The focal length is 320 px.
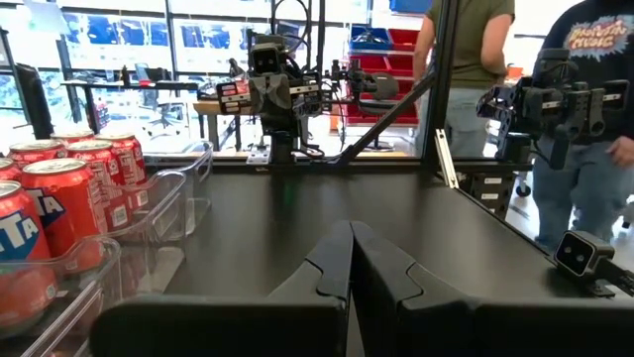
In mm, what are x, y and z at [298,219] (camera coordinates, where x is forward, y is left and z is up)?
(453, 30, -53)

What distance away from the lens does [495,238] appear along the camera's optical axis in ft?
1.409

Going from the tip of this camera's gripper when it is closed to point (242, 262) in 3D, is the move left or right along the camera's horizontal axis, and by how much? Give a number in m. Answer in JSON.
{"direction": "left", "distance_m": 0.098}

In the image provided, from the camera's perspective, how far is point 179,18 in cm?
285.9

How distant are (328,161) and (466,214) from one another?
0.297m

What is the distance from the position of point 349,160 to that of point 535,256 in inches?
15.20

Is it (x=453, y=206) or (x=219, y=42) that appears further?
(x=219, y=42)

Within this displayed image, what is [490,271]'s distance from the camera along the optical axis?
36.3 cm

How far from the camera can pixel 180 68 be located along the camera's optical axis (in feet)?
9.802

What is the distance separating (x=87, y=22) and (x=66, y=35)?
0.225 meters

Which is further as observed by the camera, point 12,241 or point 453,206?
point 453,206

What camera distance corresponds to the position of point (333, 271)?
7.0cm

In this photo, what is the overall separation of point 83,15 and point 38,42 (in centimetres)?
47.2

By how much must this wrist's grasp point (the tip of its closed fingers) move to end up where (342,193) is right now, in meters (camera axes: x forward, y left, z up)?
(0.426, -0.027, -0.001)

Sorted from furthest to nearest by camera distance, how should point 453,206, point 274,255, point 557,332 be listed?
point 453,206, point 274,255, point 557,332

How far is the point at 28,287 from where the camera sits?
291 millimetres

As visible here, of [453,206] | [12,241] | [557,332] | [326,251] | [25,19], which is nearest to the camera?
[557,332]

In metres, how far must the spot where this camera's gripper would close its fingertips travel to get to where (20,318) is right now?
0.329

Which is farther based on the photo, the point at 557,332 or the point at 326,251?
the point at 326,251

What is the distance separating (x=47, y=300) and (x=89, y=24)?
3495 millimetres

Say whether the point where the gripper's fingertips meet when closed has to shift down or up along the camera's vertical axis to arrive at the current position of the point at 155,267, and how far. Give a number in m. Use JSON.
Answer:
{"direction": "down", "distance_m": 0.073}

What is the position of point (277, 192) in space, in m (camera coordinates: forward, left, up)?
(0.526, 0.069, -0.018)

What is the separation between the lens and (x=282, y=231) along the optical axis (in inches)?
16.63

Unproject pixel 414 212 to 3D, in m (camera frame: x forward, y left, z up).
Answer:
(0.489, -0.144, -0.047)

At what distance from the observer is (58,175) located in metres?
0.328

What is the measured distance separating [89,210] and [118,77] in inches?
126.87

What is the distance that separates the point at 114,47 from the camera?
2.919m
